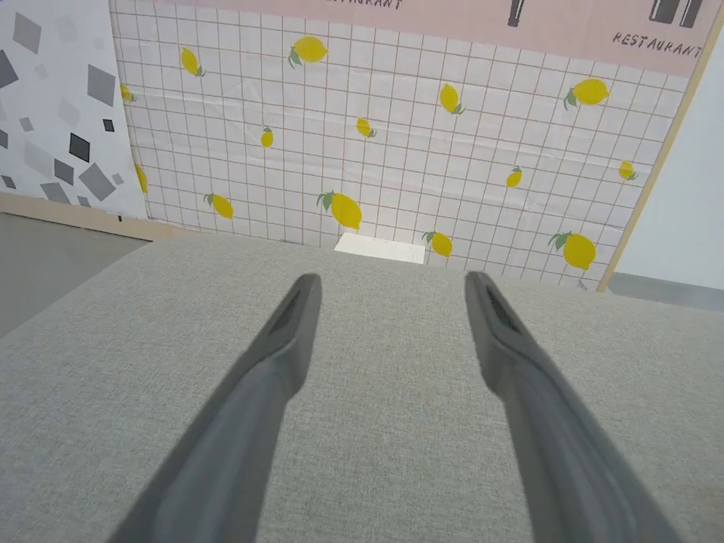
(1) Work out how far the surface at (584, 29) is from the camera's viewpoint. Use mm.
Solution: About 662 millimeters.
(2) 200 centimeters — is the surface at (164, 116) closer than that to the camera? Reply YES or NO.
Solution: YES.
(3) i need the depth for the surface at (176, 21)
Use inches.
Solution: About 30.9 inches.
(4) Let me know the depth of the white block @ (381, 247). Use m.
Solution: About 0.933 meters.
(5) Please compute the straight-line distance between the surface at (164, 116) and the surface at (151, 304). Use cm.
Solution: About 75.6 centimeters.
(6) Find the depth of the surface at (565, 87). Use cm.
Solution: About 71.7 centimeters.
